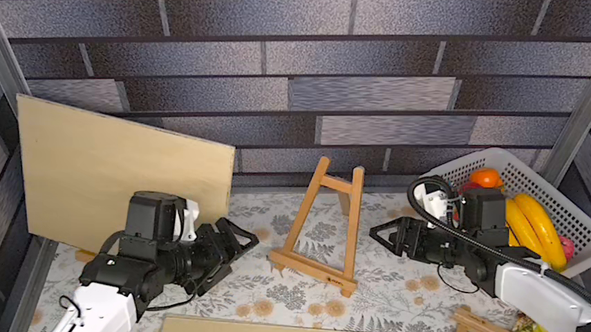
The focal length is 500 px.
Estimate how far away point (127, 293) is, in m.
0.561
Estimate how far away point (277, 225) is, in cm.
117.1
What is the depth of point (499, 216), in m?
0.734
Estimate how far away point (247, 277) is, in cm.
107.0
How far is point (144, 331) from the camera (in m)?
0.997
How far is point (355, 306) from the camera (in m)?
1.031
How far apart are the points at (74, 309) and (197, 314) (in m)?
0.495
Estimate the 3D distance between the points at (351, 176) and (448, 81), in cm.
32.3
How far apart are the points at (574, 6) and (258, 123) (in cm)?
65.1
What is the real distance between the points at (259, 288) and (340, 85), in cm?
46.2
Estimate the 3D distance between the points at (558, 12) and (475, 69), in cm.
16.9
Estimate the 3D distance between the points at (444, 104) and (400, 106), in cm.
9.6
